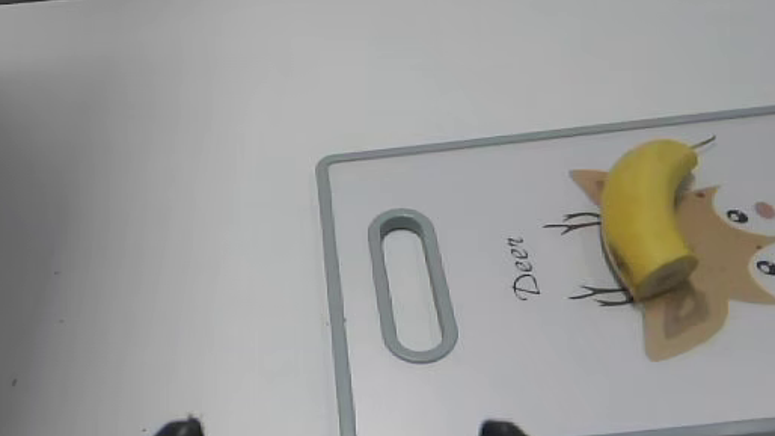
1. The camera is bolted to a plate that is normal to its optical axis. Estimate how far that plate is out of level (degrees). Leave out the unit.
43
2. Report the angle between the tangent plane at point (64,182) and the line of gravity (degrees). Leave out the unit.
90
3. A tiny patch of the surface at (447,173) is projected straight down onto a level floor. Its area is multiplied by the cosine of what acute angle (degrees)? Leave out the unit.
0
